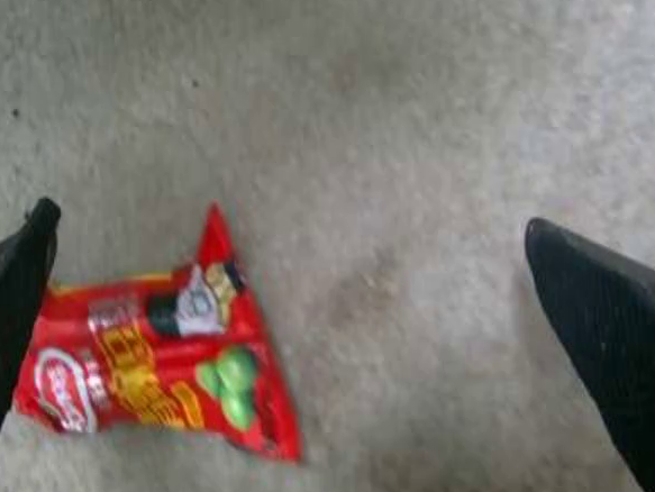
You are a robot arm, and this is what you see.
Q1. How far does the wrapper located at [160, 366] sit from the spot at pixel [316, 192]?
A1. 6.1 centimetres

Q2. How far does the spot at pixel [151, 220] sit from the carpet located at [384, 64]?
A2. 8.2 centimetres

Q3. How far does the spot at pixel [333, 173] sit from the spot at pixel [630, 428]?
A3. 9.4 centimetres

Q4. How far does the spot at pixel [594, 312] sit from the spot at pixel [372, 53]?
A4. 9.4 centimetres

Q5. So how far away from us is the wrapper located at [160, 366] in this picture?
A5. 14.3 centimetres

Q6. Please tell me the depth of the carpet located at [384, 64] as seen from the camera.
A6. 17.4 centimetres

